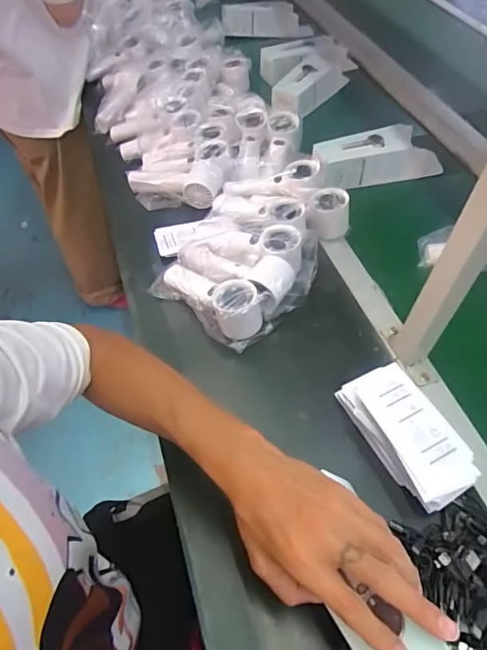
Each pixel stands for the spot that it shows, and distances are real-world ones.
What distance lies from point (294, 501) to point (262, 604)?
0.190 m

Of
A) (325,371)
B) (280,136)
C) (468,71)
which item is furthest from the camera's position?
(468,71)

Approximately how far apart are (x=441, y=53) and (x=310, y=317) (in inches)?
52.57

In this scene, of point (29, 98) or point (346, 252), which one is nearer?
point (346, 252)

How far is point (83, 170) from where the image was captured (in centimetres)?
108.8

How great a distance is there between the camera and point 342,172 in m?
0.786

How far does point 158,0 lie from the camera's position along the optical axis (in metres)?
1.254

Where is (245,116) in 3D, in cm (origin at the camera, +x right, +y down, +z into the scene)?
(0.4, -37.4, 81.8)

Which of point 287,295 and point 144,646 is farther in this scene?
point 144,646

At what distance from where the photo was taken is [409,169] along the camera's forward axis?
82.0 centimetres

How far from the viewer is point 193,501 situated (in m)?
0.481

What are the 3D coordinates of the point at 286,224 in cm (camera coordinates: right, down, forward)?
(6.1, -14.2, 64.6)

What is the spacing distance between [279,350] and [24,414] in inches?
13.33

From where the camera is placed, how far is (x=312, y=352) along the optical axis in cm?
59.6

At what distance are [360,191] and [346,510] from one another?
62.6 centimetres

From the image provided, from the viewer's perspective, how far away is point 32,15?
857mm

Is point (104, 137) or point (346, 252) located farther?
point (104, 137)

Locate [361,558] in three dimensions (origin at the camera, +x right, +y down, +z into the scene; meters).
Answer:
(0.075, 0.149, 0.290)

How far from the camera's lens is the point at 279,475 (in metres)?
0.343

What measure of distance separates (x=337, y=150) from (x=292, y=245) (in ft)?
0.875

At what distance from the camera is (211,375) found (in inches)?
23.55

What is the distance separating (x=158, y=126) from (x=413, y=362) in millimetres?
636

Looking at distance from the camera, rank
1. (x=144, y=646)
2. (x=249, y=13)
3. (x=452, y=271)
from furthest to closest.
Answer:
(x=249, y=13) → (x=144, y=646) → (x=452, y=271)
